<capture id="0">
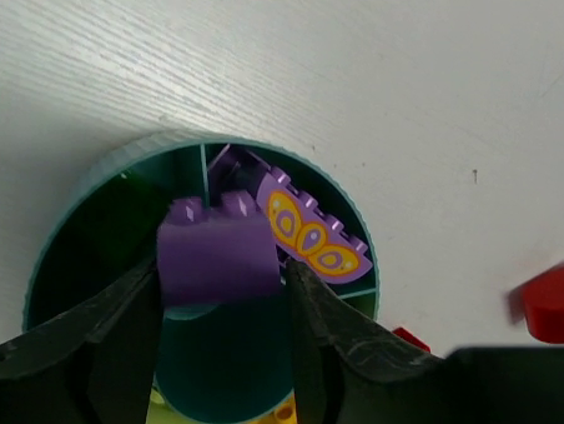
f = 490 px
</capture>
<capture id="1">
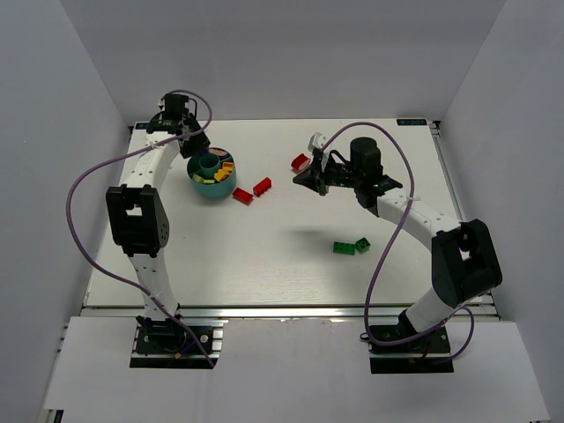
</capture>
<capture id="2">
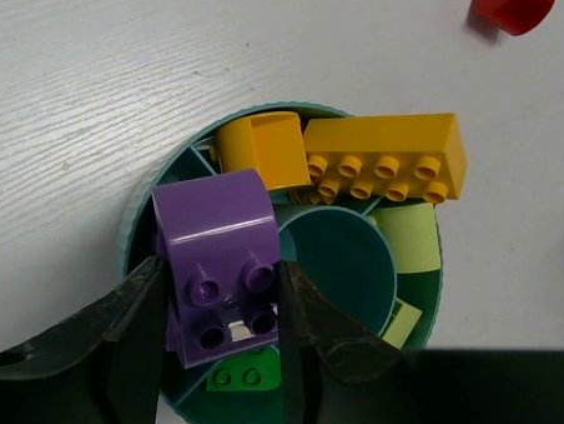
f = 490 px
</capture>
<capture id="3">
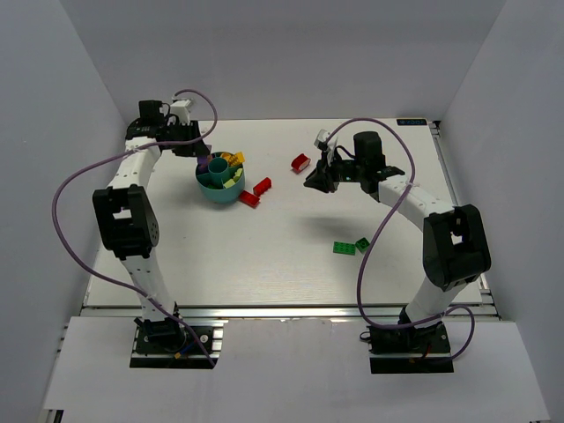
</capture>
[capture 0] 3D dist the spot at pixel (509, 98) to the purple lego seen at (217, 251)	28.3cm
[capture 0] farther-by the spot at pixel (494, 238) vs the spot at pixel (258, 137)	8.5cm
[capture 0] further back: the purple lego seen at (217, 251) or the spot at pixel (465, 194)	the spot at pixel (465, 194)
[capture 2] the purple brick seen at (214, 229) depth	13.2cm
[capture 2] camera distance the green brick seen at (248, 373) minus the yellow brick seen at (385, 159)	5.1cm
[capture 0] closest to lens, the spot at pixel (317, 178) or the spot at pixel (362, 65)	the spot at pixel (317, 178)
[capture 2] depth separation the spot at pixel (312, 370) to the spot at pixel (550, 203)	32.1cm
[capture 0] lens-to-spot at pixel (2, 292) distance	25.2cm
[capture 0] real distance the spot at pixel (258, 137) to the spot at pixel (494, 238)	20.0cm
